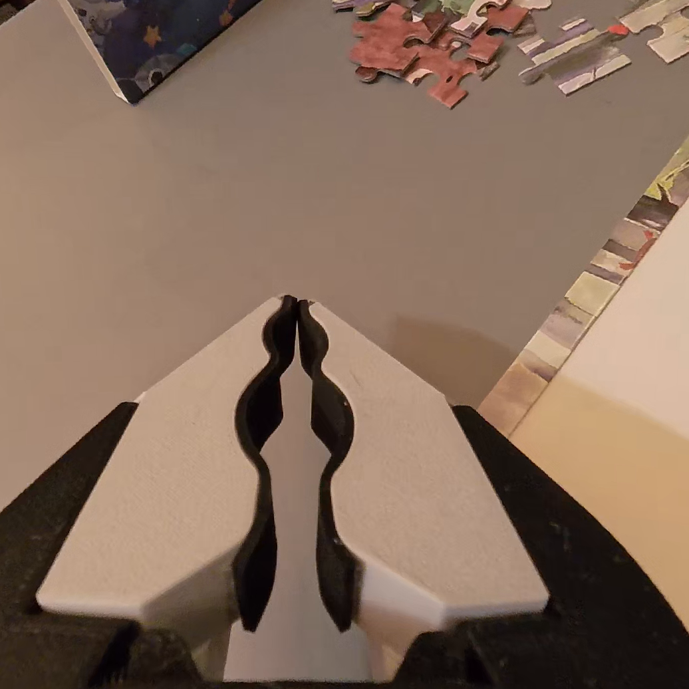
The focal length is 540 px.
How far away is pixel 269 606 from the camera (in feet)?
0.531

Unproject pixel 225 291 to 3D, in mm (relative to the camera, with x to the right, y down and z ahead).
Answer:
(-48, -20, 207)

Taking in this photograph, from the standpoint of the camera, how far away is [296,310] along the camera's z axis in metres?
0.138

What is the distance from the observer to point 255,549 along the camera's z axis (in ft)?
0.231

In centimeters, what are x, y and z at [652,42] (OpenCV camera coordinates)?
(12.6, -12.5, 23.7)

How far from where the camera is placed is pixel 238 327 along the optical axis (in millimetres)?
118

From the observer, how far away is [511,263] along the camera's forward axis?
203 millimetres

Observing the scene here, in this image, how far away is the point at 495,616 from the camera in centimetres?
6.4

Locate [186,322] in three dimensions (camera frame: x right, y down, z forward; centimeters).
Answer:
(-6.2, -0.8, 20.2)

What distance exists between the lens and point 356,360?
109 mm

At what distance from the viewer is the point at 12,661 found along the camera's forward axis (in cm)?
5.5

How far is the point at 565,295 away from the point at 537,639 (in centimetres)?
15.3

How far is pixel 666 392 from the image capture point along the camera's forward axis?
181mm
